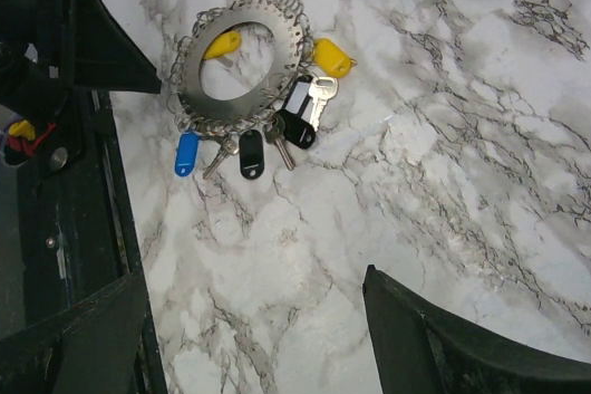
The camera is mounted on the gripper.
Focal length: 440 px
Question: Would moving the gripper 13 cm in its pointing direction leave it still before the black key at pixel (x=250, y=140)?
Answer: Yes.

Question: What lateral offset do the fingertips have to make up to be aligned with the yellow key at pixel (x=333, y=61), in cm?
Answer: Right by 6.1 cm.

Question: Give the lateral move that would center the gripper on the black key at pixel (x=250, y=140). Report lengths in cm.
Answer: Left by 1.1 cm.

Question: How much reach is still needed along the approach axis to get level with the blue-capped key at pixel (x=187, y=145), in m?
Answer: 0.246 m.

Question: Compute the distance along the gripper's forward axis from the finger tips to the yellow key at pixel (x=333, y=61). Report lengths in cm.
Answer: 26.3 cm.

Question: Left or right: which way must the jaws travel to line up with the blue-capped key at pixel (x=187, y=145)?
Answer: Left.

